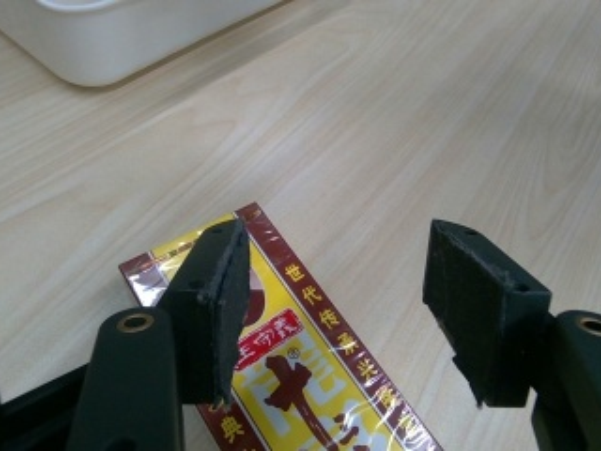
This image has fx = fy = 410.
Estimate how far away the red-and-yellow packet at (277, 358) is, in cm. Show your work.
Real size ≈ 5.7 cm
Opposite edges: (202, 415), (339, 312)
Apparent size = √((339 - 202)² + (415 - 312)²) = 171 px
Depth = focal length × real size / apparent size = 410 × 5.7 / 171 = 13.7 cm
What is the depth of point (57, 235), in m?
0.17
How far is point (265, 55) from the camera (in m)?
0.26
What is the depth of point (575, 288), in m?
0.21
